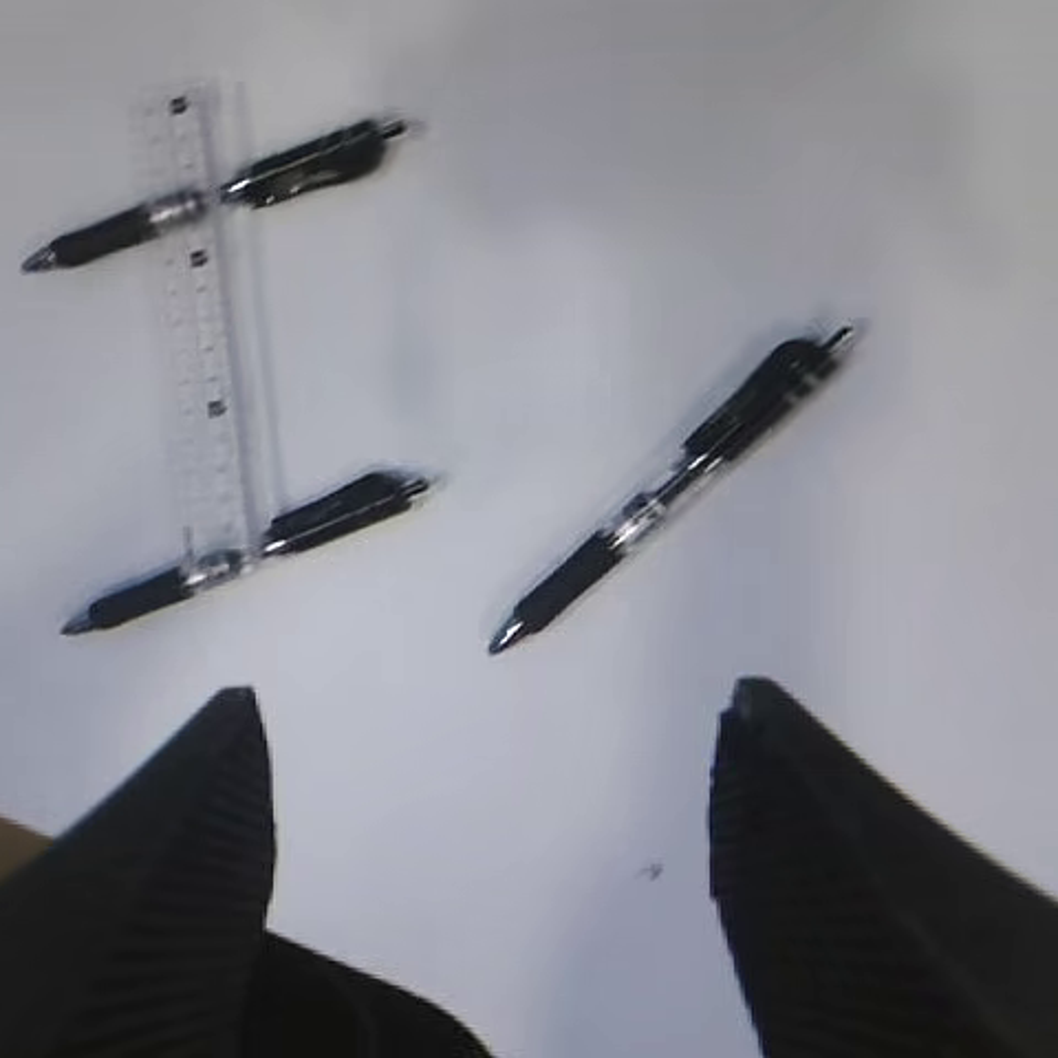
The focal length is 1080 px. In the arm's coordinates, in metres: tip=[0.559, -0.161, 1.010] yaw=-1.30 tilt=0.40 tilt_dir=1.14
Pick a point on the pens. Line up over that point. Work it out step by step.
Pens: pixel (666, 488)
Where the gripper would land: (686, 455)
Offset right in the picture ≈ -0.005 m
Offset up in the picture ≈ -0.010 m
Picture right, in the arm's axes = (cos(yaw), sin(yaw)) = (cos(-1.30), sin(-1.30)) = (0.267, -0.964)
Picture up, in the arm's axes = (-sin(yaw), cos(yaw)) = (0.964, 0.267)
Move = offset right × picture right + offset up × picture up = -0.005 × (0.267, -0.964) + (-0.010) × (0.964, 0.267) = (-0.011, 0.002) m
Target = tip + move = (0.559, -0.161) + (-0.011, 0.002) = (0.548, -0.159) m
Length of the move = √((-0.011)² + 0.002²) = 0.011 m
Lined up before moving (within 0.02 m)? 0.011 < 0.02, so yes
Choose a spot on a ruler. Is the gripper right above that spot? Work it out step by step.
Ruler: pixel (206, 333)
Where the gripper would land: (686, 455)
Offset right in the picture ≈ -0.164 m
Offset up in the picture ≈ 0.033 m
Picture right, in the arm's axes = (cos(yaw), sin(yaw)) = (cos(-1.30), sin(-1.30)) = (0.267, -0.964)
Picture up, in the arm's axes = (-sin(yaw), cos(yaw)) = (0.964, 0.267)
Move = offset right × picture right + offset up × picture up = -0.164 × (0.267, -0.964) + 0.033 × (0.964, 0.267) = (-0.012, 0.167) m
Target = tip + move = (0.559, -0.161) + (-0.012, 0.167) = (0.547, 0.006) m
Length of the move = √((-0.012)² + 0.167²) = 0.167 m
Lined up (within 0.02 m)? 0.167 ≥ 0.02, so no
